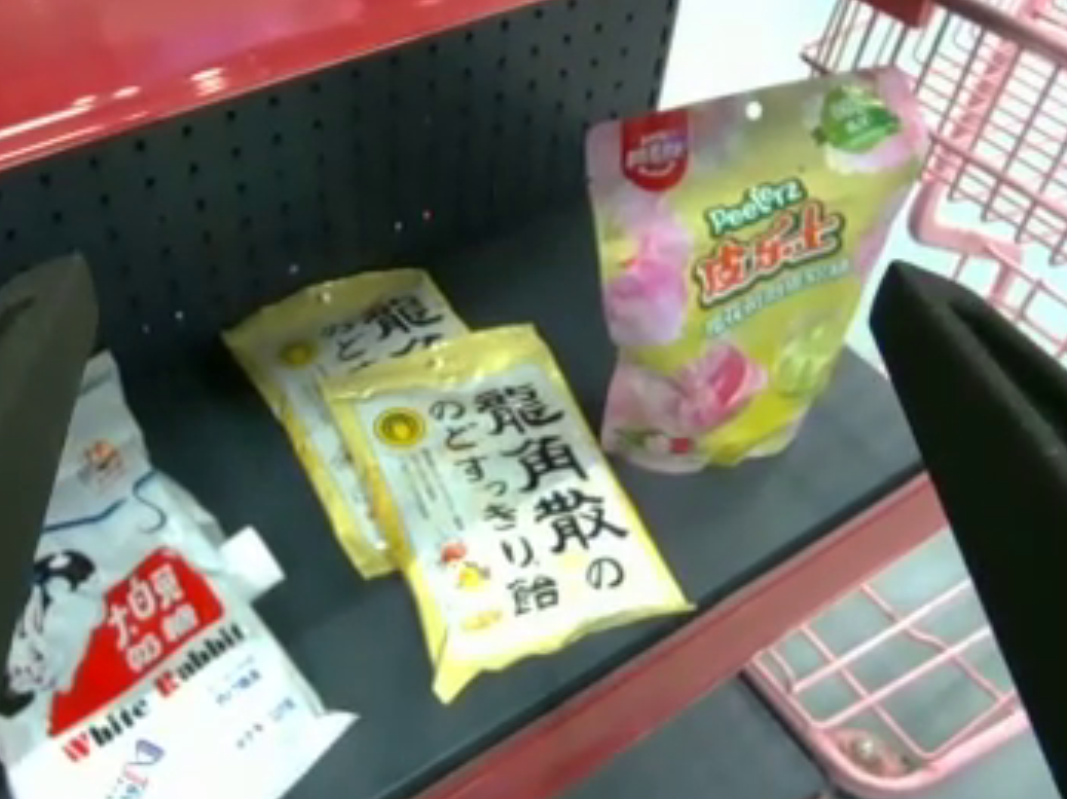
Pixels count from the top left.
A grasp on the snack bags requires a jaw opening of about 12 centimetres.
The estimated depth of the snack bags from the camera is 52 centimetres.
